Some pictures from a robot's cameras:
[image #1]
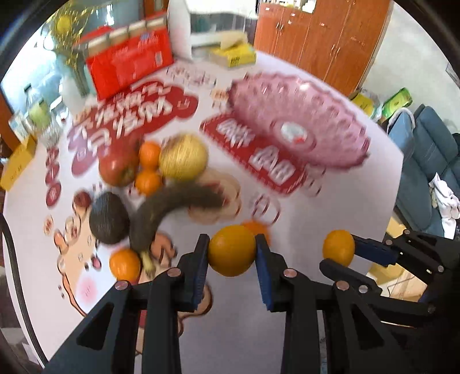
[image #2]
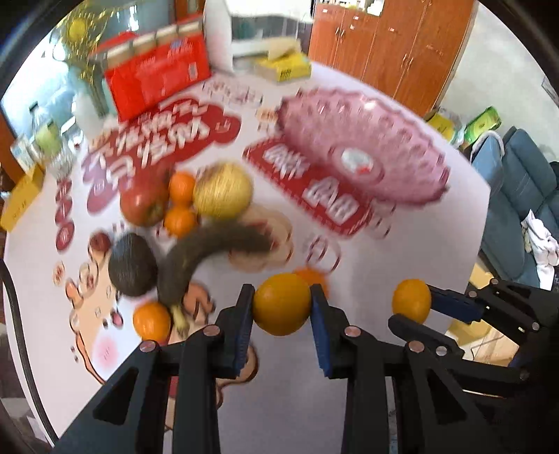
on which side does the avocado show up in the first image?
left

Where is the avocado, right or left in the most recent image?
left

